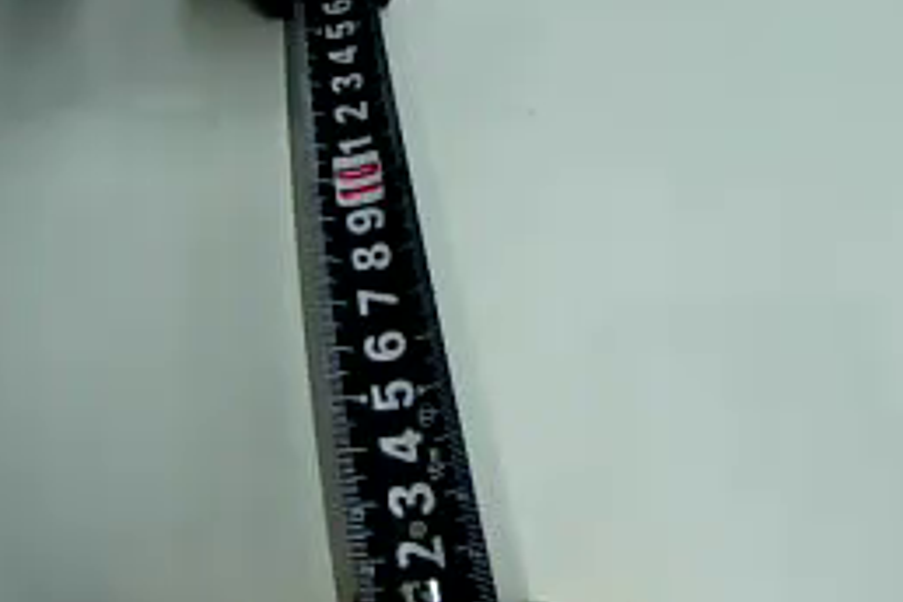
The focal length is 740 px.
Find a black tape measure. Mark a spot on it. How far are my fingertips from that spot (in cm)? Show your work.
Where the fingertips would meet: at (436, 600), depth ≈ 12.5 cm
Black tape measure: at (393, 449), depth ≈ 12.9 cm
Ahead = object depth - fingertip depth = 12.9 - 12.5 = 0.4 cm
Right of the fingertips ≈ -0.8 cm
Down from the fingertips ≈ -2.8 cm
Total distance = √(ahead² + right² + down²) = √(0.4² + (-0.8)² + (-2.8)²) = 2.9 cm
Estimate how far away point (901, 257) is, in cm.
16.3
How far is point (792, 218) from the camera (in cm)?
16.8
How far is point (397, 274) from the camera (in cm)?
14.6
